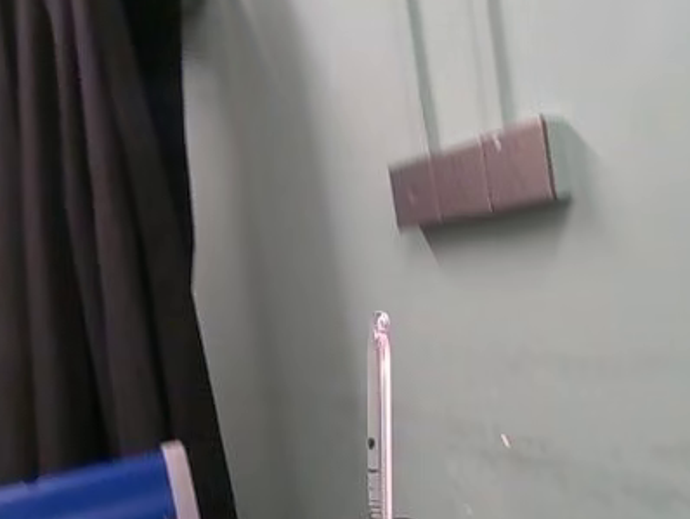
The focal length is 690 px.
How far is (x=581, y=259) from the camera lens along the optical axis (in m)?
0.753

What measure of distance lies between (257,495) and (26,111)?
0.908 m

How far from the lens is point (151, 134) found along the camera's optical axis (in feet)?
3.543

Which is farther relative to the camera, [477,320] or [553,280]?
[477,320]

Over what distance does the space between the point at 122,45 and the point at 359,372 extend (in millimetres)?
642

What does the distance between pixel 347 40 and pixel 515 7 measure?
326 millimetres

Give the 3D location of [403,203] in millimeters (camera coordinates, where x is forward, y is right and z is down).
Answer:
(933, 78, -74)

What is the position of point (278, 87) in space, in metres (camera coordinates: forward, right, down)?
(1.226, -0.119, -0.304)

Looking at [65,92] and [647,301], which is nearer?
[647,301]

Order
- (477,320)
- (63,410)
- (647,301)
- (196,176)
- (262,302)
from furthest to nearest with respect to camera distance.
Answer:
(196,176) > (262,302) > (63,410) > (477,320) > (647,301)

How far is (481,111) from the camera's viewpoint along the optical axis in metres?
0.850

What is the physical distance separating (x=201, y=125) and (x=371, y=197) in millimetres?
606

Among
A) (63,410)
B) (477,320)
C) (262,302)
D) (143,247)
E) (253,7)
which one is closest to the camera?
(477,320)

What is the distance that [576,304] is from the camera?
0.763 metres

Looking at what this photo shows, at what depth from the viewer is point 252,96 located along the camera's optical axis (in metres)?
1.306

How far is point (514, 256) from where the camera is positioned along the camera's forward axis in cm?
83.1

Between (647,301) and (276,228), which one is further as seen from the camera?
(276,228)

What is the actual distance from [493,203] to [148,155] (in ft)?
1.833

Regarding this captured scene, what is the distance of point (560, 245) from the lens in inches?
30.44

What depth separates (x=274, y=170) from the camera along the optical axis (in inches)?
49.97

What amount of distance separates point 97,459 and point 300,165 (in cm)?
62.0

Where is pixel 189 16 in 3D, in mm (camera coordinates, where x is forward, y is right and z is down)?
(1487, -334, -521)

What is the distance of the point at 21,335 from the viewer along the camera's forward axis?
117.8 centimetres
